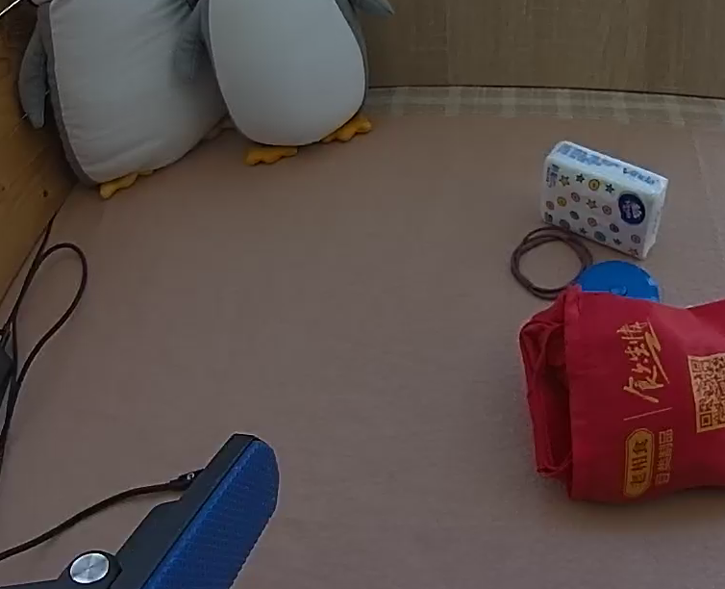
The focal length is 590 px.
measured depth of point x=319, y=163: 18.2 in
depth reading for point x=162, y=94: 17.5 in
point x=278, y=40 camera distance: 15.9 in
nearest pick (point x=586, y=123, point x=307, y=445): point x=307, y=445
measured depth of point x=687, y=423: 8.8 in
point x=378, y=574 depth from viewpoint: 10.2 in
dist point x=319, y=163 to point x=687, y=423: 13.2 in
